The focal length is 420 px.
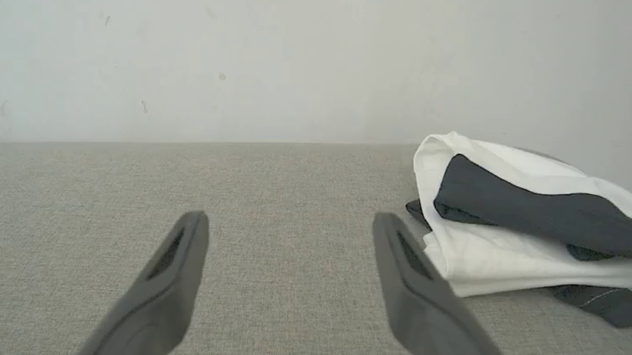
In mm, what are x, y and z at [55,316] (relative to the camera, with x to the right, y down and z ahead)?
(-157, 84, 240)

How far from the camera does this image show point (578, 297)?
27.6cm

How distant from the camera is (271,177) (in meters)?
0.402

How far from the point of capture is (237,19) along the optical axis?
560 mm

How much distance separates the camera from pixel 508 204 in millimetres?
297

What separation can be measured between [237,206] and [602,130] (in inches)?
24.23

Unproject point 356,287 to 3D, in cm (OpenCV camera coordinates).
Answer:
(2.6, 7.3, 27.8)

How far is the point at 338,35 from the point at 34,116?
486mm

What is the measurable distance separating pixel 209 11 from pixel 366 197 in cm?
35.6

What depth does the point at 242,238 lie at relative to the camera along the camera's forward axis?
313 millimetres

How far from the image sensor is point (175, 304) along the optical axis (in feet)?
0.274

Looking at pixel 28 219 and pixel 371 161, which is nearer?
pixel 28 219

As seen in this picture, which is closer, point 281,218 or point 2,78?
point 281,218

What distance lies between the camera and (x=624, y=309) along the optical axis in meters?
0.268

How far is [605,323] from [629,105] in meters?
0.521

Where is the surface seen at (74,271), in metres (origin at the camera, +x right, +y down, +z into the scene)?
(-0.163, 0.064, 0.272)

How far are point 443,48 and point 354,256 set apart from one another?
15.93 inches

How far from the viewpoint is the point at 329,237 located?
0.320m

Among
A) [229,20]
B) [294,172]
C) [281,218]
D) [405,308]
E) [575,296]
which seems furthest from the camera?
[229,20]

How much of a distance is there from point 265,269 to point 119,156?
0.252m

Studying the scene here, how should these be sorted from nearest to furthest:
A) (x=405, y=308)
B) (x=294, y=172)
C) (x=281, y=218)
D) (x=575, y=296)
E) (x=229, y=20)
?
(x=405, y=308) < (x=575, y=296) < (x=281, y=218) < (x=294, y=172) < (x=229, y=20)

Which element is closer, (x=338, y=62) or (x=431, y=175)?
(x=431, y=175)

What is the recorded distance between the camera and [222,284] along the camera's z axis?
271 mm
